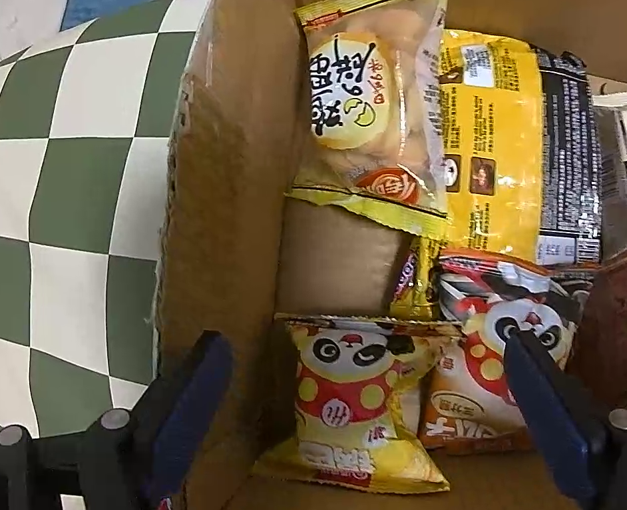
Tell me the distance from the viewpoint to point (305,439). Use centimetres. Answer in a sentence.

The distance from the camera to point (305,439) comes out to 15.2 cm.

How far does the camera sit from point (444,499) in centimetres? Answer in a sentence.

Looking through the camera, point (444,499) is about 14.0 cm away.

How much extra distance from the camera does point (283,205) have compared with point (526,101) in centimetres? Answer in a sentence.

Along the optical axis, point (283,205) is offset behind point (526,101) by 4.2 cm.

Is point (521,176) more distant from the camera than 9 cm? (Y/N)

Y

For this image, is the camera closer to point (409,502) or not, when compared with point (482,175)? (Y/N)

Y

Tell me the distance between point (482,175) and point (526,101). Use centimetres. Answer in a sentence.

The actual distance between point (482,175) and point (526,101) is close to 4.7 cm.

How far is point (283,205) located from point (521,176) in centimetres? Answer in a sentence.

The direct distance between point (283,205) and point (521,176) works out to 12.0 cm.

